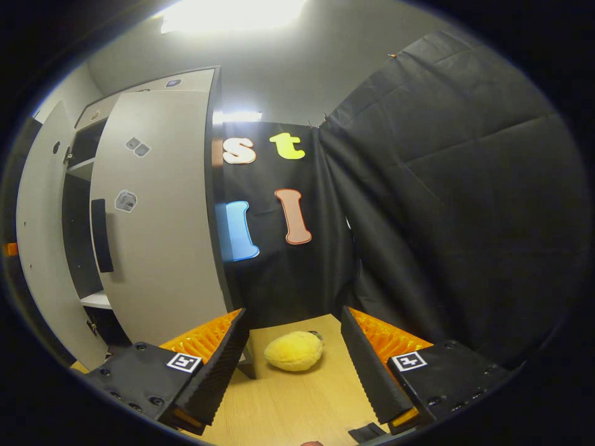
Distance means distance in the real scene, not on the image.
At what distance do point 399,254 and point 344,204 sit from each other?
0.46 m

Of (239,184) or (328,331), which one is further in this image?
(239,184)

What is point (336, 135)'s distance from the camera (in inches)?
44.27

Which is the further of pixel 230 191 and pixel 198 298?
pixel 230 191

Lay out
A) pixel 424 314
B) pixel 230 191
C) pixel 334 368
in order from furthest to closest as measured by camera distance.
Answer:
pixel 230 191
pixel 424 314
pixel 334 368

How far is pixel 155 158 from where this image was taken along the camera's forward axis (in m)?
0.34

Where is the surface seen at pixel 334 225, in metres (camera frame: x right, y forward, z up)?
(0.203, 1.070, -0.017)

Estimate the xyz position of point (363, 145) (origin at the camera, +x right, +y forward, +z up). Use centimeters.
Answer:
(33.6, 89.7, 44.6)

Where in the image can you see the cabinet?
[188,80]

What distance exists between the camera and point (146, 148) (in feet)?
1.10

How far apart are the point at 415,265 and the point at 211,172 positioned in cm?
80.6

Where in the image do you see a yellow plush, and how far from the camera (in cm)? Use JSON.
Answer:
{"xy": [294, 350], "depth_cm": 47.8}

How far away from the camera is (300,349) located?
0.48 m

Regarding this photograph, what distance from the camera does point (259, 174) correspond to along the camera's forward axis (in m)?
0.98

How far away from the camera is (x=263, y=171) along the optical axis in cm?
99.9

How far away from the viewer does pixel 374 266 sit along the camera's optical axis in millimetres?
904

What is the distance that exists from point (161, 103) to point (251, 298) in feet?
2.98

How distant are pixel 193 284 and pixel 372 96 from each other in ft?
3.72

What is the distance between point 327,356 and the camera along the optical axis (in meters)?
0.54
